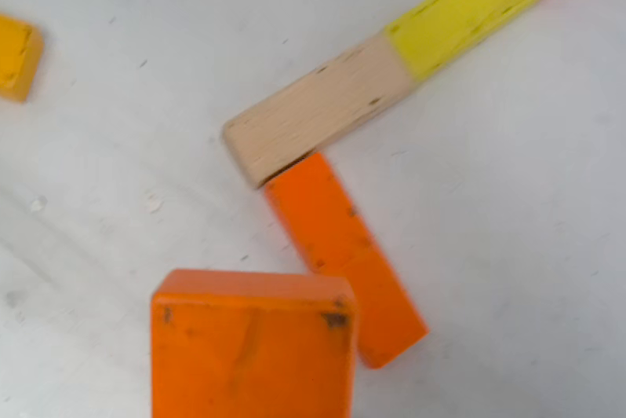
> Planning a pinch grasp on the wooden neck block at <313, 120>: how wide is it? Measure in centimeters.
roughly 3.0 centimeters
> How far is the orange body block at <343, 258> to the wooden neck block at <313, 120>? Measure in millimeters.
Roughly 59 millimeters in a straight line.
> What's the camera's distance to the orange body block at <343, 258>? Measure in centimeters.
22.9 centimeters.
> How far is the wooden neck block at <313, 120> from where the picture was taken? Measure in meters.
I'd say 0.235 meters.
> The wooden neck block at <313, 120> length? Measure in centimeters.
Maybe 9.1 centimeters.
